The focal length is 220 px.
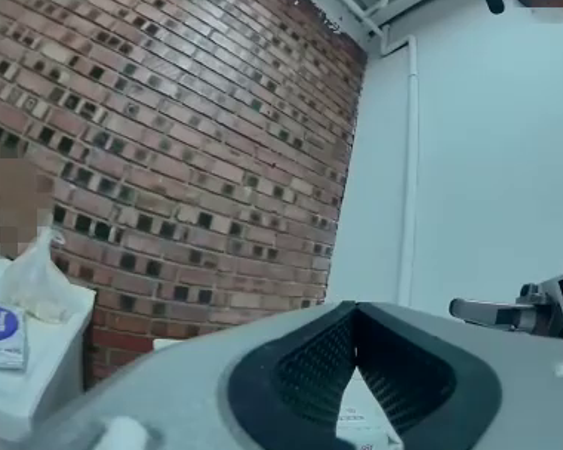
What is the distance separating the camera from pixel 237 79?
2.601 ft

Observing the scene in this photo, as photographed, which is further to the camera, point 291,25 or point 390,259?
point 291,25

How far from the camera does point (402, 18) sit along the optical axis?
3.293 ft

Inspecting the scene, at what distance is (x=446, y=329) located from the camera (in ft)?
0.219

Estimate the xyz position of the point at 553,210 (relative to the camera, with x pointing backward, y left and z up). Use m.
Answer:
(-0.304, -0.683, 0.007)

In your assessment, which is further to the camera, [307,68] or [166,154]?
[307,68]

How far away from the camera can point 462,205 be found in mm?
548

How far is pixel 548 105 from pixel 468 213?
1.521ft

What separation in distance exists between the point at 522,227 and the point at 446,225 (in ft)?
0.776

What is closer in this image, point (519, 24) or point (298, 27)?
point (519, 24)

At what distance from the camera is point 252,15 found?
793mm

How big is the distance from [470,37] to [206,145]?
49.35 inches

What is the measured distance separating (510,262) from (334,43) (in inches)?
55.40

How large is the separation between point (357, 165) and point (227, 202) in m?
0.643

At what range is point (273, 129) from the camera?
2.881 ft

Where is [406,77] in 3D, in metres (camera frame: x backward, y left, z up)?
(-0.863, -0.602, 0.759)

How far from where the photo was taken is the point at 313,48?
0.967 metres

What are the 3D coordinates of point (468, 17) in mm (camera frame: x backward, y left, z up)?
(-562, -870, 1063)

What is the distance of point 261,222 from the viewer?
861 millimetres

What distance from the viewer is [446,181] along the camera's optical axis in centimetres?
61.2

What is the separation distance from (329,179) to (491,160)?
0.693m
